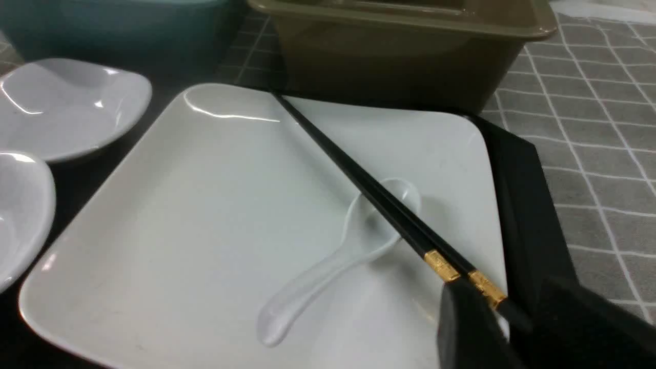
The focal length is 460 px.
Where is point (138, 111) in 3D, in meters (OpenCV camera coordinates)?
(-0.141, -0.058, 0.332)

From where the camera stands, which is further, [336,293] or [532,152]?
[532,152]

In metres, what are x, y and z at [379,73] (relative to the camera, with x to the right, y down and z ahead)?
(0.033, -0.094, 0.365)

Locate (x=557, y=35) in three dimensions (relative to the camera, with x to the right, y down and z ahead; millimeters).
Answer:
(249, -178, 527)

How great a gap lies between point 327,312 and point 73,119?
26.0 cm

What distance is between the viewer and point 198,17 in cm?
35.1

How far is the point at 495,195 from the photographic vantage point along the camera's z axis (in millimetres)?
300

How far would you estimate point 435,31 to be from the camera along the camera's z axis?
1.042 feet

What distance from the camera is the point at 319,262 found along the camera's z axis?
0.270m

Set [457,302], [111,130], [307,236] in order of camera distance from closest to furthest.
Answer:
[457,302]
[307,236]
[111,130]

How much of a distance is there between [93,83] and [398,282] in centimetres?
29.1

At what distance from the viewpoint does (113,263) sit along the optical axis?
265 mm

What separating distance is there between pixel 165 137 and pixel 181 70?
0.091m

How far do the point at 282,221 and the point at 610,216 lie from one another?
22.0 cm

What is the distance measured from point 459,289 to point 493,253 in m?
0.174

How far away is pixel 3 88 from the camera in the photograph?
35.5 cm

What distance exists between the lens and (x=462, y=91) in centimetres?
37.0

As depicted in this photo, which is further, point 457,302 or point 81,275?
point 81,275

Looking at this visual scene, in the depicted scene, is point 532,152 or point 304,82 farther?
point 304,82

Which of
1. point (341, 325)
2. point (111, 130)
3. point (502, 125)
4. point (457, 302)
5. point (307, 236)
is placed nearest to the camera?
point (457, 302)

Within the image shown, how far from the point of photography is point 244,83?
42.0 centimetres

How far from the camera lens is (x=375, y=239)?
28.2cm

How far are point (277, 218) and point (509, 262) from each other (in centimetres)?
14.0
